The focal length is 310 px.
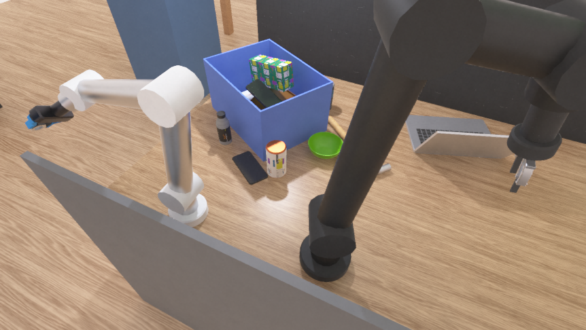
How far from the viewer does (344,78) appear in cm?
155.5

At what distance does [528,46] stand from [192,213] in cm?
84.4

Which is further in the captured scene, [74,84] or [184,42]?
[184,42]

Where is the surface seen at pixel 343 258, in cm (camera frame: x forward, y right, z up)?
(83.6, 13.3, -25.0)

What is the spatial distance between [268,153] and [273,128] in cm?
10.2

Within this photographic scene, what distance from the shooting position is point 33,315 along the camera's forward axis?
1392 mm

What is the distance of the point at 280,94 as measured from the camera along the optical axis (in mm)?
1242

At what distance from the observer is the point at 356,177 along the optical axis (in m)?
0.567

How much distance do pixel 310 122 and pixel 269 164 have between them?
0.245 meters

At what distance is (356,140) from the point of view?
1.711ft

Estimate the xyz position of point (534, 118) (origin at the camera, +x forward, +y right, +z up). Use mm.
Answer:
(505, 389, 74)

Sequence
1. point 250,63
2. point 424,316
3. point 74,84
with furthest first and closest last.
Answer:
point 250,63 > point 74,84 > point 424,316

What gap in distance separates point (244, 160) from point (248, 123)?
13.3 centimetres

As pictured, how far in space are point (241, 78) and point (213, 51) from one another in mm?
1309

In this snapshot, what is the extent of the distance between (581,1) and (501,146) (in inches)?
27.70

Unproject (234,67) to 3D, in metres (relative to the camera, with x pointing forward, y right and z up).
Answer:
(1.281, -0.239, 0.400)

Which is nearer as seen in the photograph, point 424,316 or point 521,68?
point 521,68

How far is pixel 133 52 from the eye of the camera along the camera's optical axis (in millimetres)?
2318

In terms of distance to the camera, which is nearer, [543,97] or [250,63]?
[543,97]

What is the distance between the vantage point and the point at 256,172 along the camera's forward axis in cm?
107.7

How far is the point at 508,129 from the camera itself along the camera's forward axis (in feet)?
4.216

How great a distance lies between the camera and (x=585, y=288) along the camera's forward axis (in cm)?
83.2

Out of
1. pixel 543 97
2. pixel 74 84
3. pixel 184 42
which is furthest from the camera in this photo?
pixel 184 42
